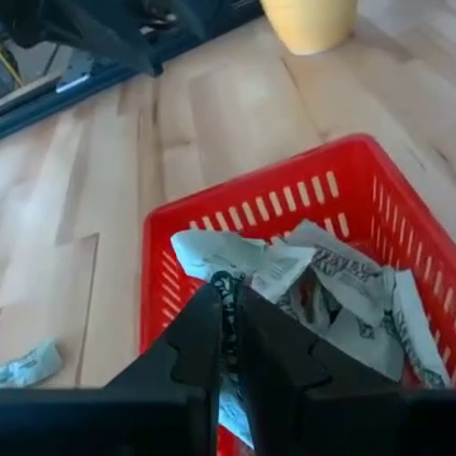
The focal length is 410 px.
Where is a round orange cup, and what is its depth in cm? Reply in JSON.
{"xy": [310, 23], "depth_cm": 35.6}
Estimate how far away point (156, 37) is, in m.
0.515
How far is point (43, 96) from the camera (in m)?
0.563
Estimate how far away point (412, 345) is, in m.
0.149
